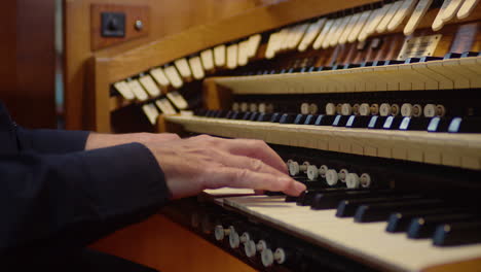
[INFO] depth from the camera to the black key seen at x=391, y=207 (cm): 70.7
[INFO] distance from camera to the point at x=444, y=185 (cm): 73.5
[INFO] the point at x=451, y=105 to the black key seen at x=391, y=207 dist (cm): 18.9
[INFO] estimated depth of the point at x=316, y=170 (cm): 88.8
